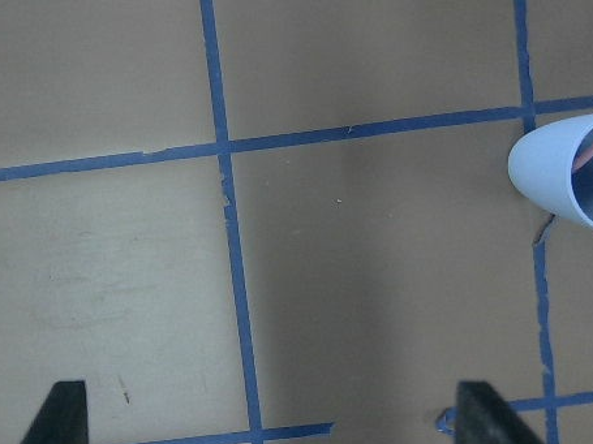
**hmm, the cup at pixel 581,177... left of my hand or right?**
I'd say right.

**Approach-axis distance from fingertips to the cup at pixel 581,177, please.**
31.1 centimeters.

